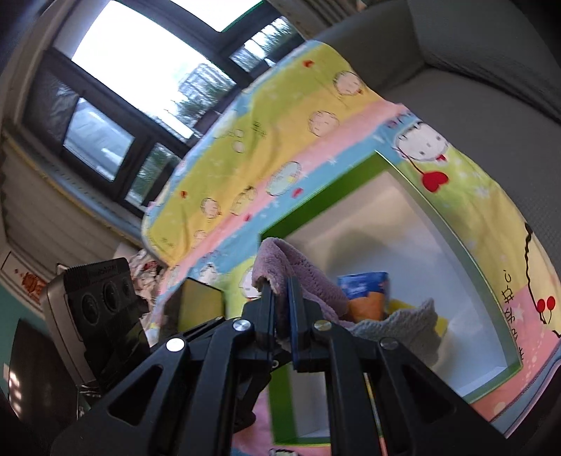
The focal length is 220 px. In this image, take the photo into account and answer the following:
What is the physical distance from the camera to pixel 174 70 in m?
0.896

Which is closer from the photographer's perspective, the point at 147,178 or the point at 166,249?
the point at 166,249

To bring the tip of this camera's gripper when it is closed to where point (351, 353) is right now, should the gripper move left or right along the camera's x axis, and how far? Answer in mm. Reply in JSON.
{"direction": "right", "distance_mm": 22}

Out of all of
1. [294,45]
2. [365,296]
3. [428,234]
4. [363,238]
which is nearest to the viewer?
[365,296]

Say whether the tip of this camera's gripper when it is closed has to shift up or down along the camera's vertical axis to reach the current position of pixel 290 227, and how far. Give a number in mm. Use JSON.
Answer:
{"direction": "up", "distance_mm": 39}

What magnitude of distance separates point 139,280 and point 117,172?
85.9 cm

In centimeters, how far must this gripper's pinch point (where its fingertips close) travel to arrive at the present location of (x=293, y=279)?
2.3

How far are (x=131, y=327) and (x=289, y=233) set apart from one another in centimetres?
23.9

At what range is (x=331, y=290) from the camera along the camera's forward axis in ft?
0.513

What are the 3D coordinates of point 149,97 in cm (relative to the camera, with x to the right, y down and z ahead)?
(-81.4, -81.4, 95.8)

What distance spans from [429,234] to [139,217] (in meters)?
1.778

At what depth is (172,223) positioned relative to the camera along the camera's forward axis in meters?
0.734

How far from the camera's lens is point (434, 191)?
0.228 metres

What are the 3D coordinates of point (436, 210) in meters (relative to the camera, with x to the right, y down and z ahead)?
(0.130, -0.016, 0.147)

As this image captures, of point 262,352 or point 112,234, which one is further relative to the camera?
point 112,234

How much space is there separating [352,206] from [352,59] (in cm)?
42.8

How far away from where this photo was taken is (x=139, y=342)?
0.109 metres

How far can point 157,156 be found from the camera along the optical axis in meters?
1.217

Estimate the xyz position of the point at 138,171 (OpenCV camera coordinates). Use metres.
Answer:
(-0.977, -0.397, 1.197)

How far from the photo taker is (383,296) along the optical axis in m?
0.166

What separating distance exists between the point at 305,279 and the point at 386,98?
20.59 inches

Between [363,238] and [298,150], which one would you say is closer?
[363,238]

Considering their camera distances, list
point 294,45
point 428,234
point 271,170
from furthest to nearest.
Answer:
point 294,45, point 271,170, point 428,234

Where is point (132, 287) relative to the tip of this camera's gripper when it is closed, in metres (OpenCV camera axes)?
(-0.114, 0.007, 0.001)

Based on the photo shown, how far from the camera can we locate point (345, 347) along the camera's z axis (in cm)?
6.3

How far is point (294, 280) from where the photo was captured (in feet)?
0.361

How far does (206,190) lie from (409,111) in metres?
0.601
